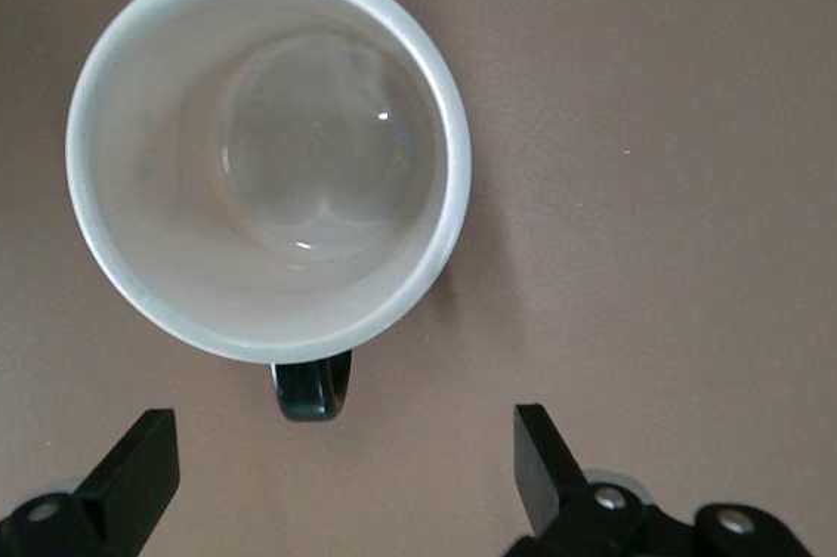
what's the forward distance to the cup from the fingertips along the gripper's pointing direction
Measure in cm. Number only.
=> 6.4
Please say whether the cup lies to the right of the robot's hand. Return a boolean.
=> False
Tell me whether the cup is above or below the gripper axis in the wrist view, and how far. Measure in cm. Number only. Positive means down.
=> -7.8
